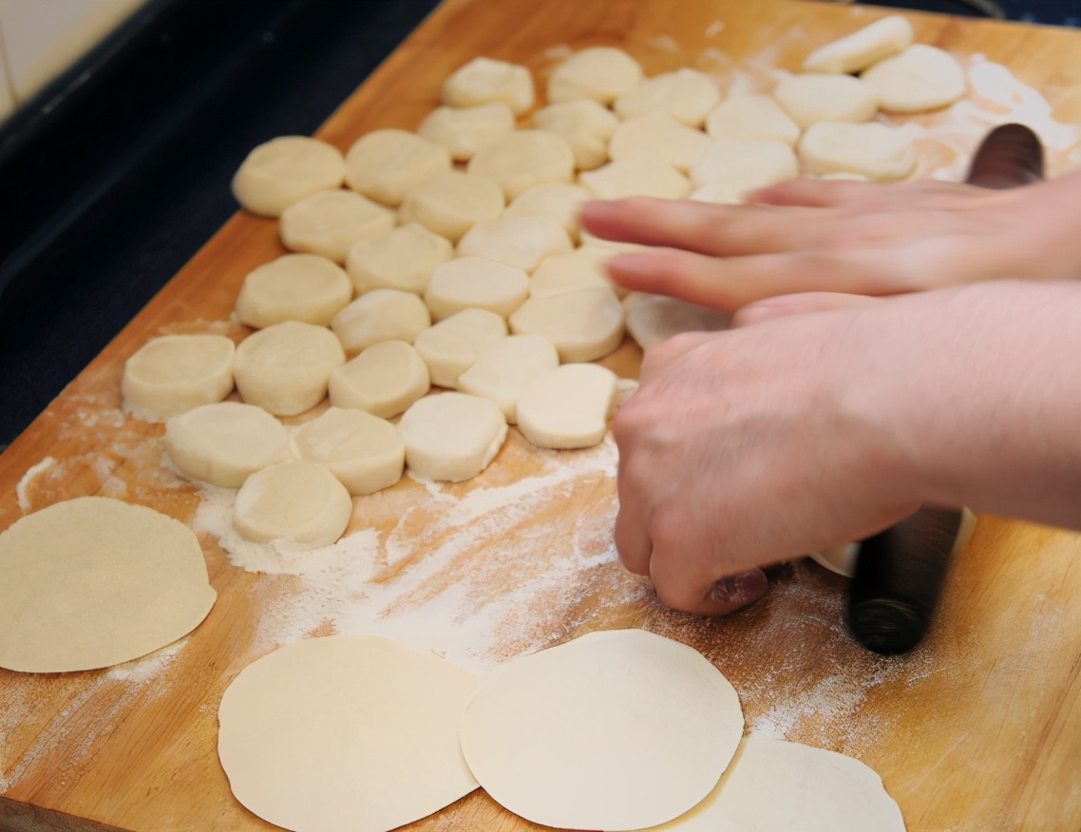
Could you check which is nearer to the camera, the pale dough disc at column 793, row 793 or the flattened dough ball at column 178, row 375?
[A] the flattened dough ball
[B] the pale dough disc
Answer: [B] the pale dough disc
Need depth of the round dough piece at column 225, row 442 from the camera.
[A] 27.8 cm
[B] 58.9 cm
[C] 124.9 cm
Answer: [B] 58.9 cm
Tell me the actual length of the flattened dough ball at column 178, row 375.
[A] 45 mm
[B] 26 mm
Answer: [A] 45 mm
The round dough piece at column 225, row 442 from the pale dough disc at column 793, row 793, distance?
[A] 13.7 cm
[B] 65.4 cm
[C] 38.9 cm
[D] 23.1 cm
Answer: [D] 23.1 cm
